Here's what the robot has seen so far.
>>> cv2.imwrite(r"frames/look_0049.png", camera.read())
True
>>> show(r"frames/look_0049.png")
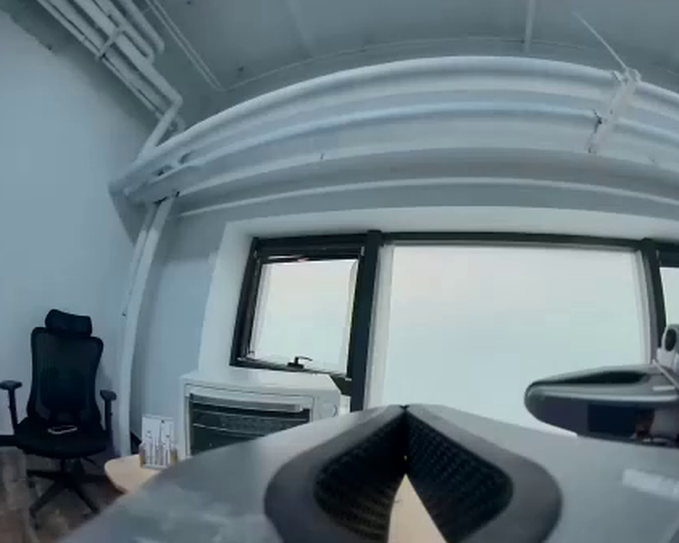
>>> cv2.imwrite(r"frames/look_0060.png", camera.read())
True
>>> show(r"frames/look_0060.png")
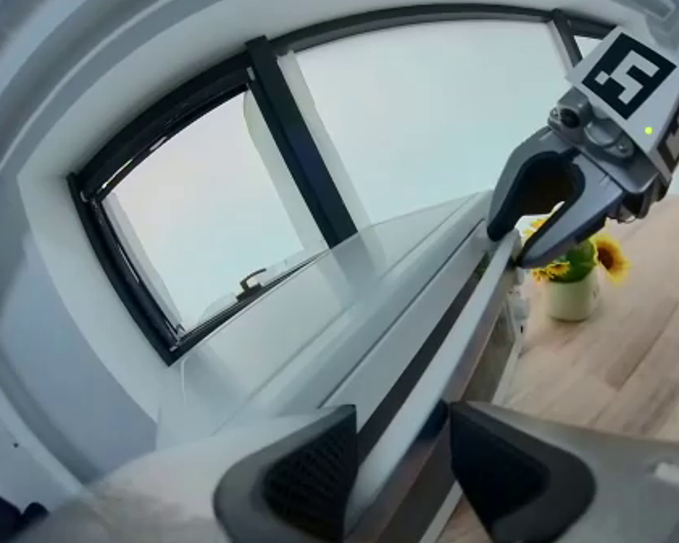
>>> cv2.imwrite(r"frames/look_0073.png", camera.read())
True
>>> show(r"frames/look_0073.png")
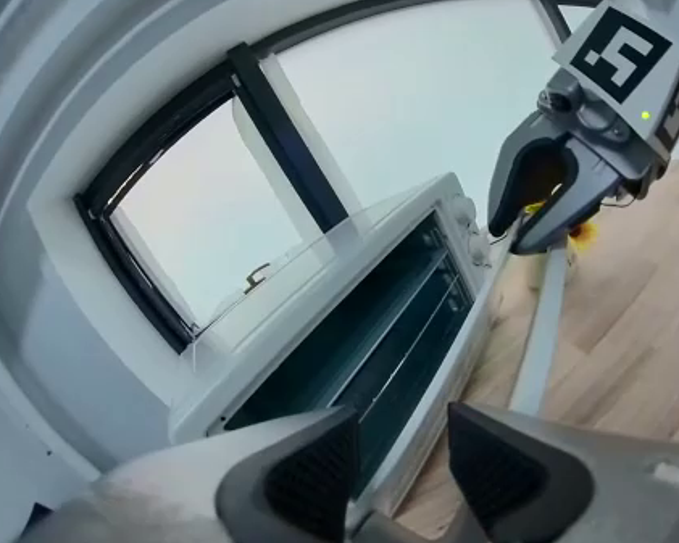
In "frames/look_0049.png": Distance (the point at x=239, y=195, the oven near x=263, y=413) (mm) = 1442
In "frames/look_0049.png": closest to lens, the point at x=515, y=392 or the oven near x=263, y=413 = oven near x=263, y=413
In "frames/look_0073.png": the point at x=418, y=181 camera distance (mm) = 968
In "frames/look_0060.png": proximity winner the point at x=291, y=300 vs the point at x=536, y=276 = point at x=291, y=300
